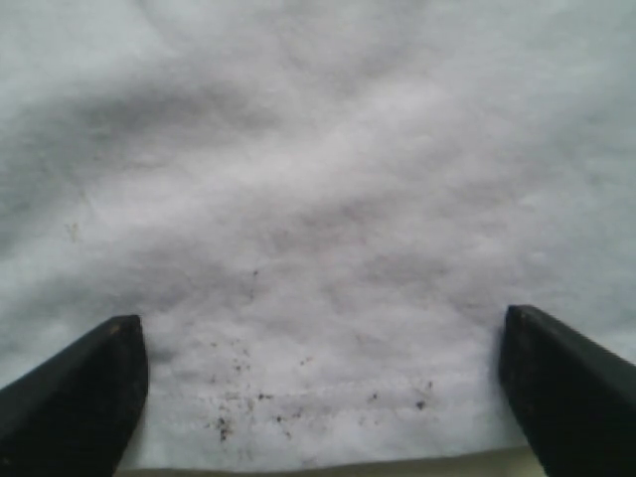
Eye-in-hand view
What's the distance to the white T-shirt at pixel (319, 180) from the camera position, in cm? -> 12.0
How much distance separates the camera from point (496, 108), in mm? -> 119
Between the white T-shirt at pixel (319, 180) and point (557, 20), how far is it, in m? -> 0.068
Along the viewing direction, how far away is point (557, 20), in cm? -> 11.7
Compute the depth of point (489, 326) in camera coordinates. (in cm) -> 12.4
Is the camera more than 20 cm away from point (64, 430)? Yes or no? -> No.
